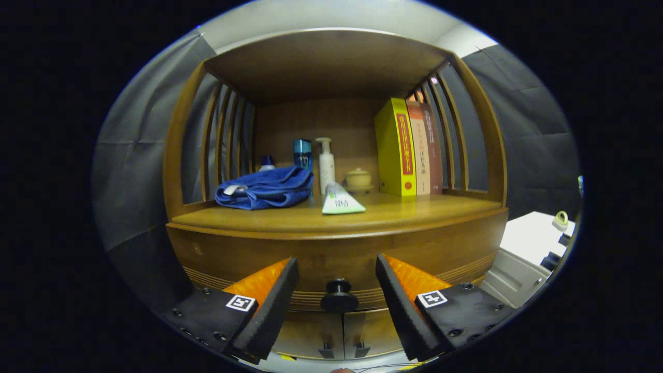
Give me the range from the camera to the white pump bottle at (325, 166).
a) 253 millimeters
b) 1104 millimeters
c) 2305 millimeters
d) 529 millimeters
d
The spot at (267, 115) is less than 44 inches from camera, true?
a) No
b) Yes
b
